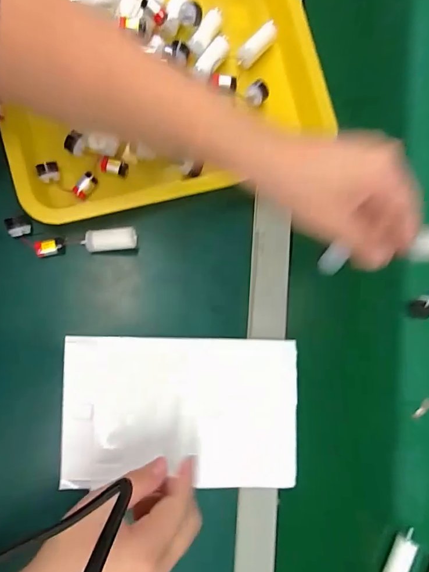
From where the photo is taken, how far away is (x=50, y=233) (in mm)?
392

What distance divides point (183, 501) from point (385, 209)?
10.62 inches

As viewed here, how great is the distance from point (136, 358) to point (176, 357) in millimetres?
41

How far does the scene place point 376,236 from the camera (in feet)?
1.05

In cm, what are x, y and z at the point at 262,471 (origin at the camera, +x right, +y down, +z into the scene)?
(4.8, 18.9, 38.0)

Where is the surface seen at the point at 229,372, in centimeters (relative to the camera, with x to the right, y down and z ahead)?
(1.5, 9.0, 39.3)

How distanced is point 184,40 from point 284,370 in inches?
14.46

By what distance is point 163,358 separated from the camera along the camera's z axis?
0.39 meters

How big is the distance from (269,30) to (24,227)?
0.34 metres

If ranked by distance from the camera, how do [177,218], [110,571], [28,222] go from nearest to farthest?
[110,571], [28,222], [177,218]

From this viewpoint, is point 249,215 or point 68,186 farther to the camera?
point 249,215

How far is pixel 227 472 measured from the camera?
0.38 m

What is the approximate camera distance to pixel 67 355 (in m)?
0.37

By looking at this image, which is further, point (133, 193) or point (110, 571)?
point (133, 193)

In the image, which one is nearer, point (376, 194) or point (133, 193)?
point (376, 194)

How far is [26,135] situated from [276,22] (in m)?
0.30

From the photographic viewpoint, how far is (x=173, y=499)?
0.920 feet

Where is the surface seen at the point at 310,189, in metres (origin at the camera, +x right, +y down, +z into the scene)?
(0.069, -0.069, 0.287)

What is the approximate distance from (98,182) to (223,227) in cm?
14.5

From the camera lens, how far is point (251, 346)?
401 mm

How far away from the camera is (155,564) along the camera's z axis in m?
0.25

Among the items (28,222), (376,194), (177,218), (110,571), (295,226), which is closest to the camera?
(110,571)

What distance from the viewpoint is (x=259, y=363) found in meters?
0.40
